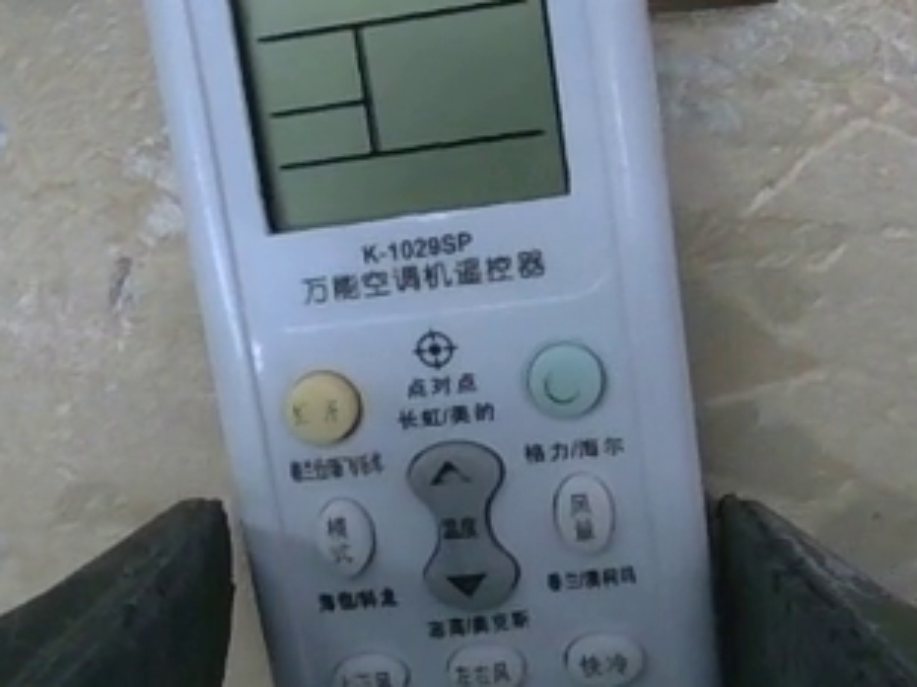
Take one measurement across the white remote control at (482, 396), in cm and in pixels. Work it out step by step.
Physical size: about 4.6 cm
Opposite edges: (225, 436), (684, 365)
Size in pixels = sqrt((684 - 225)^2 + (436 - 365)^2) = 464 px
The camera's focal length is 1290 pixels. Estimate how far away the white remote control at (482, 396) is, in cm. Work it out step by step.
Distance = focal length * physical size / size in pixels = 1290 * 4.6 / 464 = 12.8 cm
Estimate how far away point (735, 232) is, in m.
0.145
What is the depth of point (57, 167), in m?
0.152
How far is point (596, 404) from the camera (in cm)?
12.6
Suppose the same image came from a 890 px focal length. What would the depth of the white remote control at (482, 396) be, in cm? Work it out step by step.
Distance = focal length * physical size / size in pixels = 890 * 4.6 / 464 = 8.8 cm
